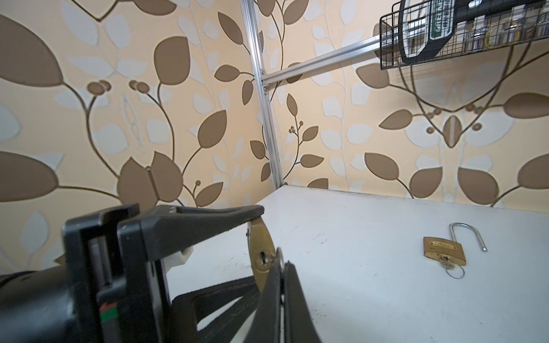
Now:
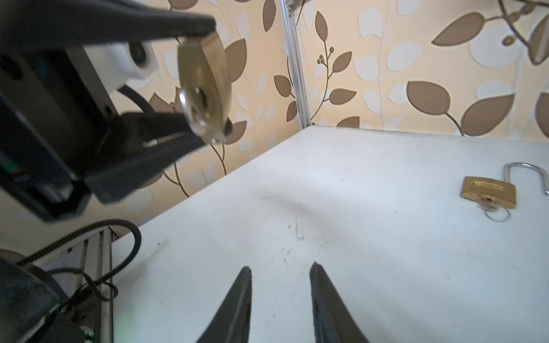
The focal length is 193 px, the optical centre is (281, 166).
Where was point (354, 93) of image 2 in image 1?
[322, 158]
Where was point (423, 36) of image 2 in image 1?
[372, 120]
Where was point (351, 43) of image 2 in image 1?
[317, 120]
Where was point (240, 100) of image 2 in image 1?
[218, 162]
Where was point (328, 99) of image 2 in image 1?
[299, 162]
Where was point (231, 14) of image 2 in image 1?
[215, 90]
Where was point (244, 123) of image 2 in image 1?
[221, 184]
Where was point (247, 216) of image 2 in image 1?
hidden
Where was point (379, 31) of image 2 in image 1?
[339, 114]
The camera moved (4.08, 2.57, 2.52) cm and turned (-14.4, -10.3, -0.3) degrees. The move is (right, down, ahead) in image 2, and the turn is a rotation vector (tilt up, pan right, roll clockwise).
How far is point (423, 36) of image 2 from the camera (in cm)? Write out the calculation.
In image 1: (372, 120)
Lens distortion: small, but non-square pixels can throw off triangulation
Depth ≈ 45.8 cm
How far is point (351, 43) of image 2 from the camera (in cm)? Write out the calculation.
In image 1: (317, 120)
Lens distortion: small, but non-square pixels can throw off triangulation
Depth ≈ 58.3 cm
